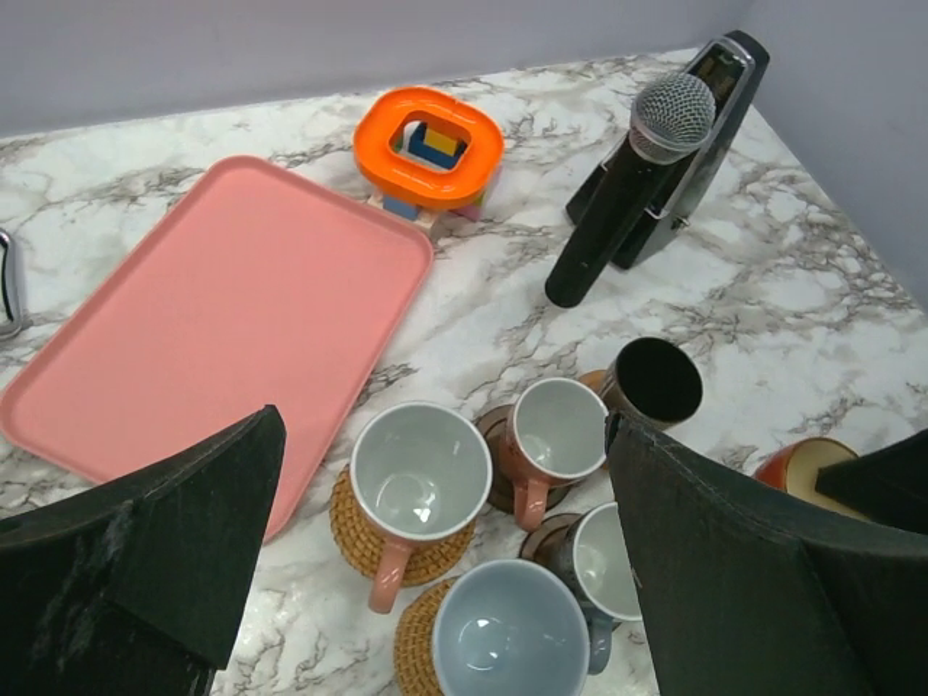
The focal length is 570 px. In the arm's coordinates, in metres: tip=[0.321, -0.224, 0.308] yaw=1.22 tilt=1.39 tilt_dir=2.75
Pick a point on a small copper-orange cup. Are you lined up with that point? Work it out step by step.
Small copper-orange cup: at (553, 448)
Going straight down, the gripper lands at: (387, 557)
Gap right in the image ≈ 0.117 m
Gap up in the image ≈ 0.085 m
Image right, in the arm's axes = (cos(yaw), sin(yaw)) = (cos(1.22), sin(1.22)) = (0.344, 0.939)
Image up, in the arm's axes = (-sin(yaw), cos(yaw)) = (-0.939, 0.344)
Move = gap right × image right + gap up × image up = 0.117 × (0.344, 0.939) + 0.085 × (-0.939, 0.344) = (-0.040, 0.139) m
Target = tip + move = (0.321, -0.224) + (-0.040, 0.139) = (0.281, -0.085) m
Length of the move = √((-0.040)² + 0.139²) = 0.145 m
Lined up (within 0.02 m)? 0.145 ≥ 0.02, so no
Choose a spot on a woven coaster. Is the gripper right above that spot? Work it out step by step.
Woven coaster: at (358, 543)
Going straight down, the gripper lands at: (387, 557)
Gap right in the image ≈ -0.015 m
Gap up in the image ≈ 0.023 m
Image right, in the arm's axes = (cos(yaw), sin(yaw)) = (cos(1.22), sin(1.22)) = (0.344, 0.939)
Image up, in the arm's axes = (-sin(yaw), cos(yaw)) = (-0.939, 0.344)
Move = gap right × image right + gap up × image up = -0.015 × (0.344, 0.939) + 0.023 × (-0.939, 0.344) = (-0.027, -0.006) m
Target = tip + move = (0.321, -0.224) + (-0.027, -0.006) = (0.294, -0.230) m
Length of the move = √((-0.027)² + (-0.006)²) = 0.028 m
Lined up (within 0.02 m)? 0.028 ≥ 0.02, so no
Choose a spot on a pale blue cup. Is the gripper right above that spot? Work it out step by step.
Pale blue cup: at (511, 637)
Going straight down, the gripper lands at: (387, 557)
Gap right in the image ≈ 0.084 m
Gap up in the image ≈ -0.037 m
Image right, in the arm's axes = (cos(yaw), sin(yaw)) = (cos(1.22), sin(1.22)) = (0.344, 0.939)
Image up, in the arm's axes = (-sin(yaw), cos(yaw)) = (-0.939, 0.344)
Move = gap right × image right + gap up × image up = 0.084 × (0.344, 0.939) + (-0.037) × (-0.939, 0.344) = (0.064, 0.066) m
Target = tip + move = (0.321, -0.224) + (0.064, 0.066) = (0.385, -0.158) m
Length of the move = √(0.064² + 0.066²) = 0.092 m
Lined up (within 0.02 m)? 0.092 ≥ 0.02, so no
